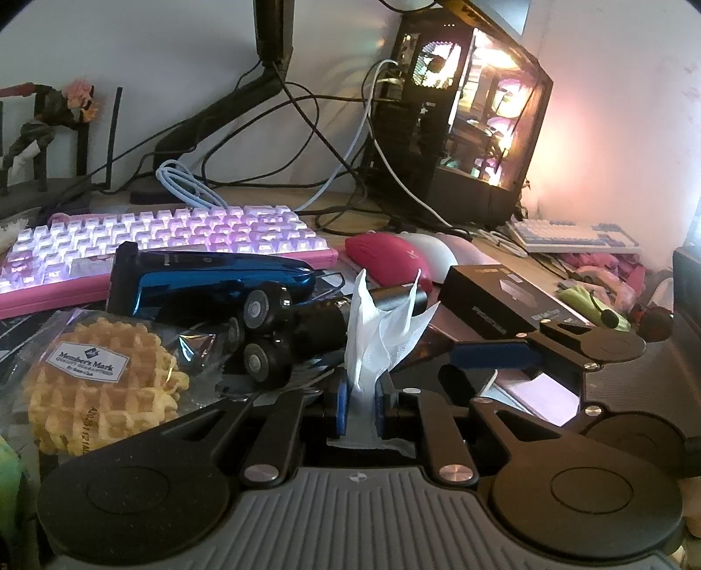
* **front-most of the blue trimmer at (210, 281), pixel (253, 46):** the blue trimmer at (210, 281)
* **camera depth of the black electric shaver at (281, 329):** 17 cm
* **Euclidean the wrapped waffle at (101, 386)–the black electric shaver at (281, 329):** 10 cm
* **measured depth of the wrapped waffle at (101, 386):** 10 cm
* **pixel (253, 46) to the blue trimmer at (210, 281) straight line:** 47 cm
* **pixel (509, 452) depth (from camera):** 6 cm
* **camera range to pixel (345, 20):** 45 cm
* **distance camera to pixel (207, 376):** 15 cm
